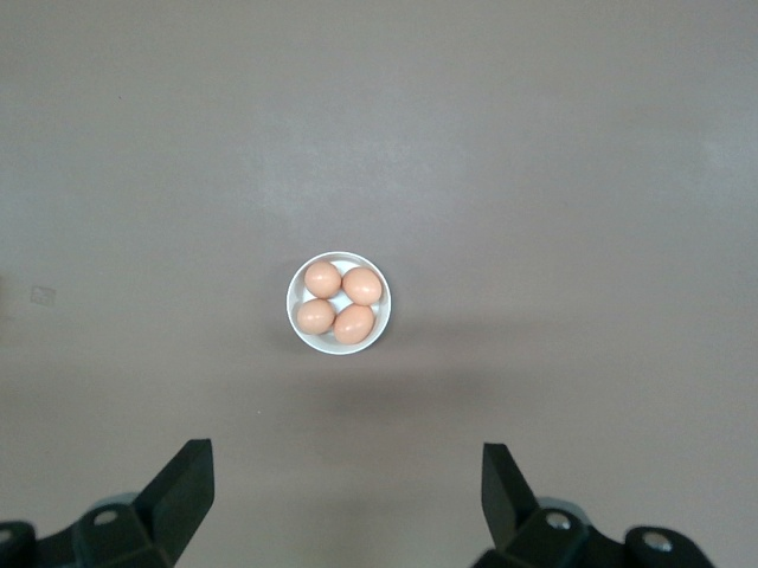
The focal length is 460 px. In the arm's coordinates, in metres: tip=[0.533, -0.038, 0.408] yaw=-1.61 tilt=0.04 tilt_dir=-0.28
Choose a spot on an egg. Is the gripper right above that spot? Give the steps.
Egg: at (361, 284)
Spot straight below the gripper: (366, 313)
Offset right in the image ≈ -0.005 m
Offset up in the image ≈ 0.033 m
Image right, in the arm's axes = (cos(yaw), sin(yaw)) = (cos(-1.61), sin(-1.61)) = (-0.039, -0.999)
Image up, in the arm's axes = (-sin(yaw), cos(yaw)) = (0.999, -0.039)
Move = offset right * image right + offset up * image up = -0.005 * (-0.039, -0.999) + 0.033 * (0.999, -0.039) = (0.033, 0.004) m
Goal = tip + move = (0.533, -0.038) + (0.033, 0.004) = (0.566, -0.034) m
Length of the move = sqrt(0.033^2 + 0.004^2) = 0.033 m
Lined up (within 0.02 m)? 0.033 >= 0.02, so no
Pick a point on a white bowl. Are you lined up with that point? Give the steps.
White bowl: at (346, 260)
Spot straight below the gripper: (366, 313)
Offset right in the image ≈ -0.024 m
Offset up in the image ≈ 0.059 m
Image right, in the arm's axes = (cos(yaw), sin(yaw)) = (cos(-1.61), sin(-1.61)) = (-0.039, -0.999)
Image up, in the arm's axes = (-sin(yaw), cos(yaw)) = (0.999, -0.039)
Move = offset right * image right + offset up * image up = -0.024 * (-0.039, -0.999) + 0.059 * (0.999, -0.039) = (0.060, 0.022) m
Goal = tip + move = (0.533, -0.038) + (0.060, 0.022) = (0.593, -0.016) m
Length of the move = sqrt(0.060^2 + 0.022^2) = 0.064 m
Lined up (within 0.02 m)? 0.064 >= 0.02, so no
